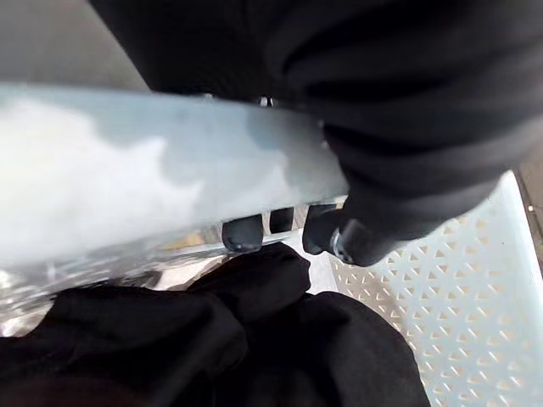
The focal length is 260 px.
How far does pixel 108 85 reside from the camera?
0.654 feet

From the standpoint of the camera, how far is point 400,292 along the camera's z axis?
0.251 meters

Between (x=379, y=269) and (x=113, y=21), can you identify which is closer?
(x=113, y=21)

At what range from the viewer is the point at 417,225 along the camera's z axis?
2.54 inches

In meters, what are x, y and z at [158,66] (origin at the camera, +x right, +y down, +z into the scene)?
(-0.034, -0.041, 0.073)

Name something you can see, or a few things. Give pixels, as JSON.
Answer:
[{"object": "black garment", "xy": [280, 340]}]

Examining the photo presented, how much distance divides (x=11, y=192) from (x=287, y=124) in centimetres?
5.8

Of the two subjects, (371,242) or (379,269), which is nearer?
(371,242)

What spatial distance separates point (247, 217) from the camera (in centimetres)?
8.9

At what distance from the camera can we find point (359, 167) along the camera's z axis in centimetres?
6.2

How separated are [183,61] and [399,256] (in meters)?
0.246

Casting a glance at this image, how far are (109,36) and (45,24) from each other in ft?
0.114

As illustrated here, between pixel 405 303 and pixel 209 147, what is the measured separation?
26.1 cm

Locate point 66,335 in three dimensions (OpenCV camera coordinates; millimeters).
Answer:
(-69, 40, 83)

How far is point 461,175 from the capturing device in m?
0.054

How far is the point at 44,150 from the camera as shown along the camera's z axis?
0.046 m

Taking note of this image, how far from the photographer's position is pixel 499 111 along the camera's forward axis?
0.046 meters
